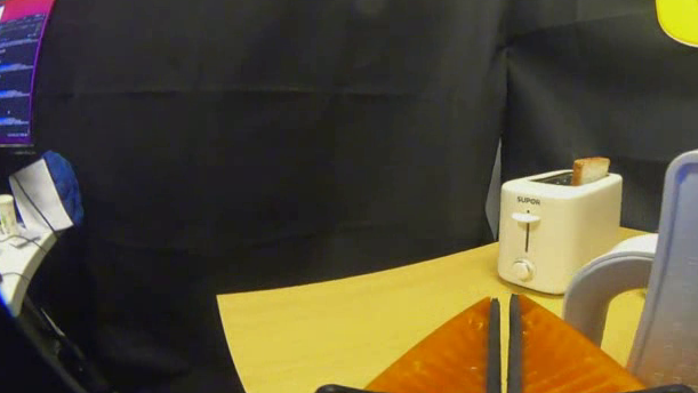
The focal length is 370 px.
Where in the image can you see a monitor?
[10,64]

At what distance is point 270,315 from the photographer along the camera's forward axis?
0.414 meters

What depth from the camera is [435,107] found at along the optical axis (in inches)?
34.48

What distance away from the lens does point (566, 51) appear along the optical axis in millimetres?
715

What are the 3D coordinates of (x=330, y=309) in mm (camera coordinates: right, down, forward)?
(-31, 149, 428)

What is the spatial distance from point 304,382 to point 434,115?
30.05 inches

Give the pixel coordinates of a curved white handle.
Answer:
[596,288]

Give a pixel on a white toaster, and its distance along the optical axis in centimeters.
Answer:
(556, 230), 38.1 centimeters

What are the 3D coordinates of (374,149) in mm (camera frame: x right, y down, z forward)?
(57, -123, 858)

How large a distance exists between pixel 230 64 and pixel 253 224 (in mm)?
384

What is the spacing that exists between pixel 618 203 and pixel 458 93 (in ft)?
1.835

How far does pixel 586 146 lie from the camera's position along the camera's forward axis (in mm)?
705

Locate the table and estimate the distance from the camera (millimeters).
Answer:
[339,333], 367 millimeters

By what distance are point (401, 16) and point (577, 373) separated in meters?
0.915

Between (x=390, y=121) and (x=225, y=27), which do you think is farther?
(x=390, y=121)

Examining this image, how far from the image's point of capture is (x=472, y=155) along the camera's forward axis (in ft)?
3.031

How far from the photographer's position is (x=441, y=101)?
87.4cm

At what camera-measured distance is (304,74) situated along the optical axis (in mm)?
786

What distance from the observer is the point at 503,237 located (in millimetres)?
439

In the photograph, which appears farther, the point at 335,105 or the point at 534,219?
the point at 335,105

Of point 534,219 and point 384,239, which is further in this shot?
point 384,239
